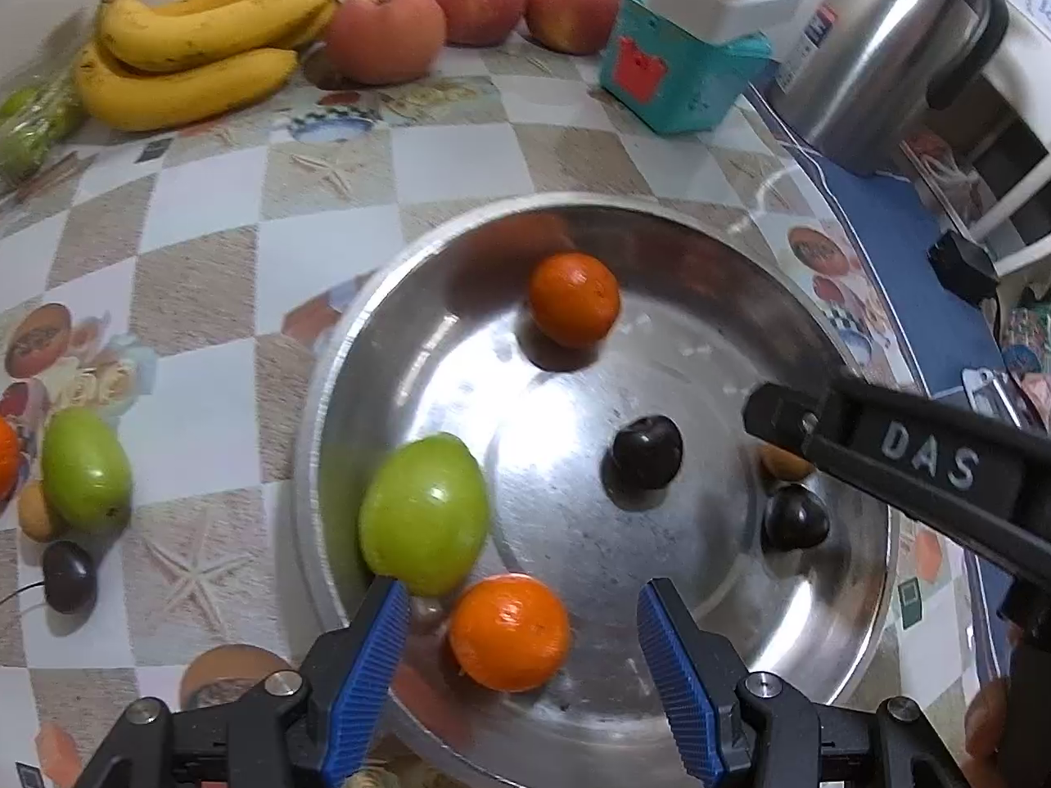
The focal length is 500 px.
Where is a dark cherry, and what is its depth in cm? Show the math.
Location: (647, 448)
Opposite edges: (647, 416), (647, 489)
Size in the image = 489 − 416 = 73 px
Actual size ≈ 2.6 cm
Depth = focal length × actual size / size in the image = 500 × 2.6 / 73 = 17.8 cm
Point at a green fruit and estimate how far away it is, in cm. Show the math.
Location: (425, 514)
Opposite edges: (370, 483), (483, 539)
Size in the image = √((483 − 370)² + (539 − 483)²) = 126 px
Actual size ≈ 3.7 cm
Depth = focal length × actual size / size in the image = 500 × 3.7 / 126 = 14.7 cm
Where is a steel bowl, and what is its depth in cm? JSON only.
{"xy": [438, 348], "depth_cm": 18.2}
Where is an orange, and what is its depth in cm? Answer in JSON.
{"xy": [511, 636], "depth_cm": 13.5}
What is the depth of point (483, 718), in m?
0.144
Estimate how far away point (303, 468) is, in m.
0.136
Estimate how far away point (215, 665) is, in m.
0.141
